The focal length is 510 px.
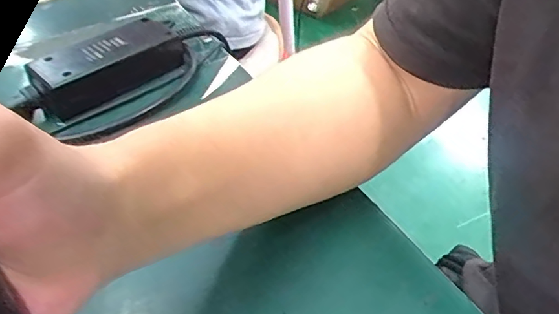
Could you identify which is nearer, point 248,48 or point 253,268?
point 253,268

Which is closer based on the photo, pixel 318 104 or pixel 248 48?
pixel 318 104

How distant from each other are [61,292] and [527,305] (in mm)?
267

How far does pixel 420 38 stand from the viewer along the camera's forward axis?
0.30 m

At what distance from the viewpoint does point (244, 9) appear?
0.86 m

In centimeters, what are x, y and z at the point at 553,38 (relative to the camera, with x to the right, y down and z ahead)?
(13.0, -5.6, 24.2)

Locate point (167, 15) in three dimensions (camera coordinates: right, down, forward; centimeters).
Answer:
(-11.6, -14.7, 53.1)

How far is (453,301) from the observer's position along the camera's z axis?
257 millimetres

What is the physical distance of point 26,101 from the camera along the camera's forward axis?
0.39 m

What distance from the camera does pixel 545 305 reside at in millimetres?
298

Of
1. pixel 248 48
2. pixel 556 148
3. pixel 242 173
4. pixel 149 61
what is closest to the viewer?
pixel 242 173

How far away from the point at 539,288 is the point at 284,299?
0.15 meters

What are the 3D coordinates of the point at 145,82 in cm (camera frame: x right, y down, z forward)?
(-10.9, -6.1, 41.7)

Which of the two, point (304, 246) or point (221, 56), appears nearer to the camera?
point (304, 246)

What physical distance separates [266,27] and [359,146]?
0.69 m

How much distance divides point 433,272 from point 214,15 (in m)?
0.63

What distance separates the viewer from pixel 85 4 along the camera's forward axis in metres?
0.59

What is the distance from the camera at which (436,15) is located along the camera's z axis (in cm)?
28.8

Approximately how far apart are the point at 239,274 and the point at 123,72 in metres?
0.21

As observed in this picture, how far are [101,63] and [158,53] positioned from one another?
4.7 cm

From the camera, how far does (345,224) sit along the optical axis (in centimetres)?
30.3

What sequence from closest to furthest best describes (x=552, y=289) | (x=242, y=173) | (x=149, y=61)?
1. (x=242, y=173)
2. (x=552, y=289)
3. (x=149, y=61)

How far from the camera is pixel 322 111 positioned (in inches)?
11.14
